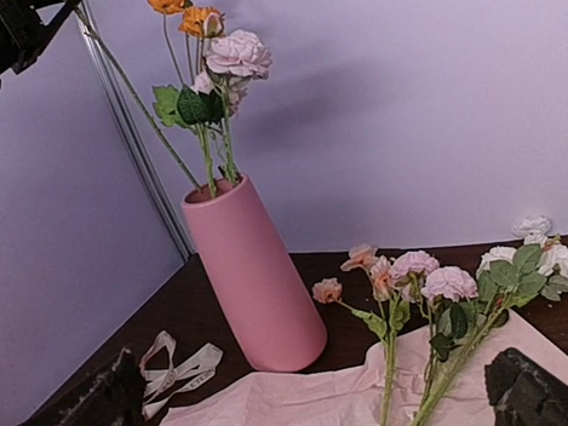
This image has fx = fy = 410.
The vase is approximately 0.103 m in width.
